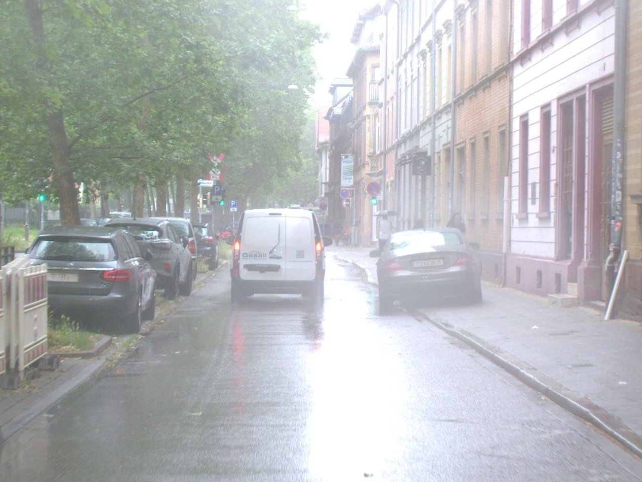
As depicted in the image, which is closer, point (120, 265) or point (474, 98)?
point (120, 265)

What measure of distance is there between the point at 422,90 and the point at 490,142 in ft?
76.4

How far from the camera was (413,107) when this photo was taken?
72.0m

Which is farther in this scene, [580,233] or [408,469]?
[580,233]

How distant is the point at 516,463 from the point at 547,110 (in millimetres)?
23025

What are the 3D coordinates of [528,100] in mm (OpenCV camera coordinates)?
(4349, -2922, 36563)

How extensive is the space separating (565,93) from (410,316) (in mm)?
6150

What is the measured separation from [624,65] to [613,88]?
3.65 ft

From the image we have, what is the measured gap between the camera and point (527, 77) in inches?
1436

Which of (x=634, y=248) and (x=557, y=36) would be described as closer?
(x=634, y=248)

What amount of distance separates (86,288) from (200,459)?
12.0 m

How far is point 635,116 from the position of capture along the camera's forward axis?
24317 millimetres

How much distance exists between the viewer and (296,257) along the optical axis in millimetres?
31579

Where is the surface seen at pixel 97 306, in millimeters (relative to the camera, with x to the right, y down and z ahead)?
(-3020, 875, 23384)

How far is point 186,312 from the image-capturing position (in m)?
28.5

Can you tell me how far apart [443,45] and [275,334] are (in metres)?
28.1

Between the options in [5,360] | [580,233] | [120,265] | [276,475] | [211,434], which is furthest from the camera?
[580,233]

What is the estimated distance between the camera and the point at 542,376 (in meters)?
16.6

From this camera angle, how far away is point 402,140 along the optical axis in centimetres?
7963

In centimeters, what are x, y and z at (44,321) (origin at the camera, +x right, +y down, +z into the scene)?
(-282, 81, 1762)

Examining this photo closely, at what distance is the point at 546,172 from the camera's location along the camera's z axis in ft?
110

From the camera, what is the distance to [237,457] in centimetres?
1163

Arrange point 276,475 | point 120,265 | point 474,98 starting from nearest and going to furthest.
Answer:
point 276,475, point 120,265, point 474,98
